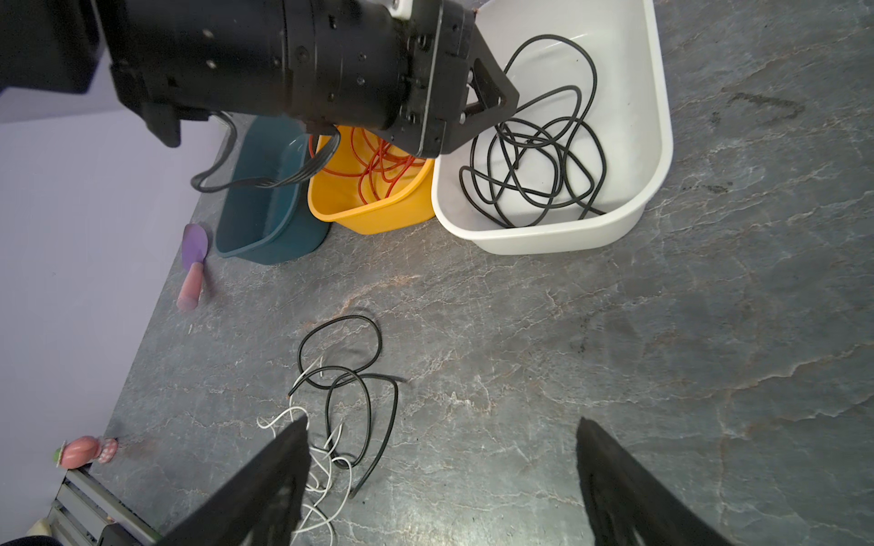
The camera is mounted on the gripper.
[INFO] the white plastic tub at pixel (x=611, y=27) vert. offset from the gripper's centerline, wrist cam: 143 millimetres up.
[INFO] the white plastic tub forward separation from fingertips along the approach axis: 283 millimetres.
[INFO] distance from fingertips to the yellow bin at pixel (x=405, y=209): 226 millimetres.
